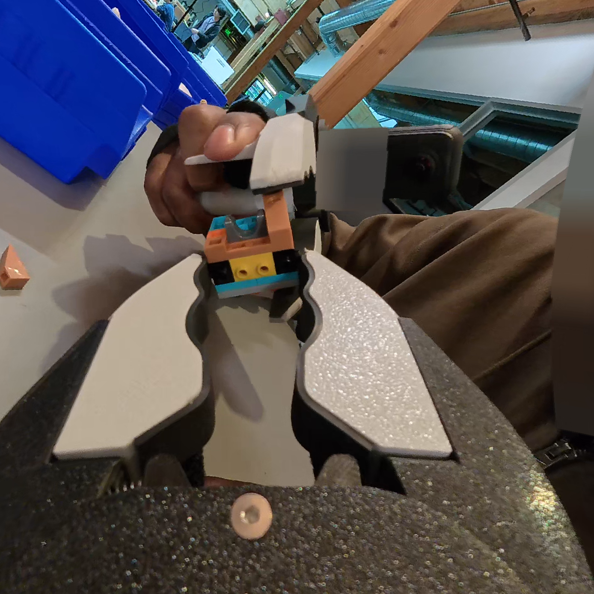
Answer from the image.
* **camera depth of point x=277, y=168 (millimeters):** 121
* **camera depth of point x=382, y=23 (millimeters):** 1533
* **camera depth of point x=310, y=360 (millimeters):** 82
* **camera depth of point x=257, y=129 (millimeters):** 158
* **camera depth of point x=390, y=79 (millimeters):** 4458
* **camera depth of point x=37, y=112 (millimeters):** 214
